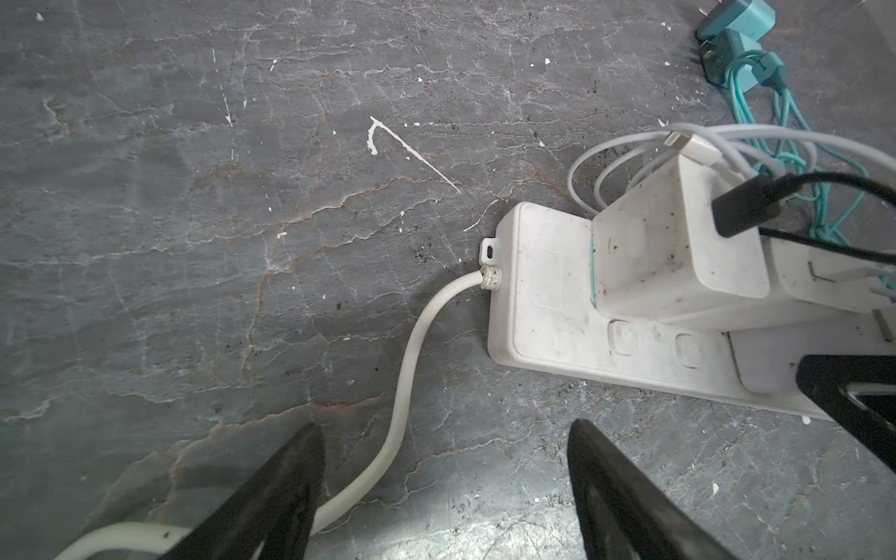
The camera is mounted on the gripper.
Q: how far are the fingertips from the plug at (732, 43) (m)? 0.406 m.
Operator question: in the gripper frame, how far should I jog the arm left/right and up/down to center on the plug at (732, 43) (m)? 0.267 m right, 0.130 m up.
